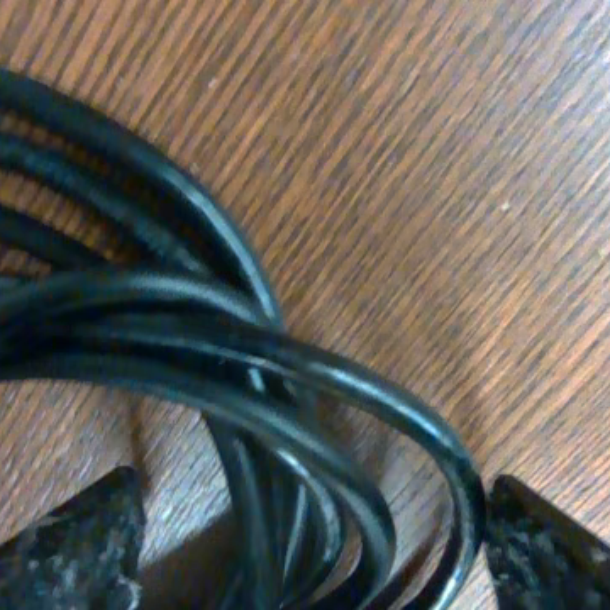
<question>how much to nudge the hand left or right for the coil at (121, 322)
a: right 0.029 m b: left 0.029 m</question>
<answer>b</answer>
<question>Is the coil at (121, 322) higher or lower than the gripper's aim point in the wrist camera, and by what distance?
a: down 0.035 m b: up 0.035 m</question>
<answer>b</answer>
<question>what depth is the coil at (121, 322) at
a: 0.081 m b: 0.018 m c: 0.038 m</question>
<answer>a</answer>
